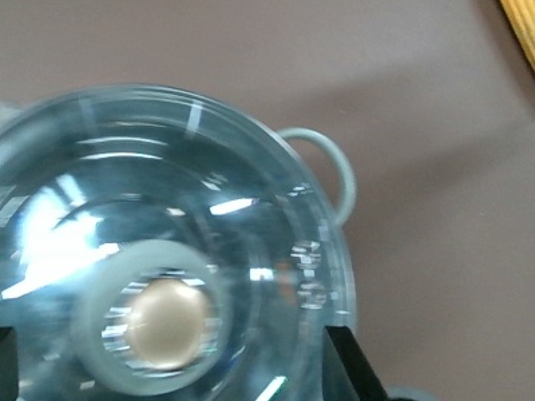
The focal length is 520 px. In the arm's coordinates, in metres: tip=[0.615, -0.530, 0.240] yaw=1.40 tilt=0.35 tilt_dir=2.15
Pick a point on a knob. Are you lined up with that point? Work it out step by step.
Knob: pixel (167, 325)
Going straight down, the gripper lands at: (149, 314)
Offset right in the picture ≈ 0.008 m
Offset up in the picture ≈ -0.004 m
Picture right, in the arm's axes = (cos(yaw), sin(yaw)) = (cos(1.40), sin(1.40)) = (0.170, 0.985)
Picture up, in the arm's axes = (-sin(yaw), cos(yaw)) = (-0.985, 0.170)
Move = offset right * picture right + offset up * picture up = 0.008 * (0.170, 0.985) + (-0.004) * (-0.985, 0.170) = (0.005, 0.007) m
New position = tip + move = (0.615, -0.530) + (0.005, 0.007) = (0.620, -0.523) m
Distance to move = sqrt(0.005^2 + 0.007^2) = 0.009 m
Lined up (within 0.02 m)? 0.009 < 0.02, so yes
